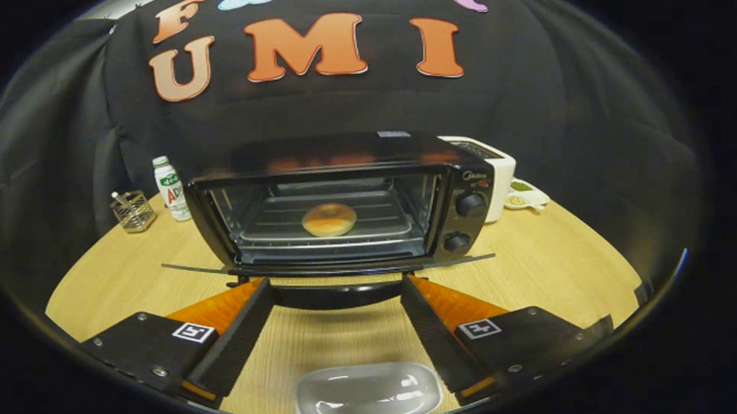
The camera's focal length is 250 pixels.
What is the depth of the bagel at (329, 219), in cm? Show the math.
Real span ≈ 7.0 cm
Edge pixels: (302, 219), (355, 219)
Apparent span = 355 - 302 = 53 px
Depth = focal length × real span / apparent span = 250 × 7.0 / 53 = 33.0 cm
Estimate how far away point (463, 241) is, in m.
0.288
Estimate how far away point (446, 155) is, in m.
0.283
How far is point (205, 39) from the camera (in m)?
0.657
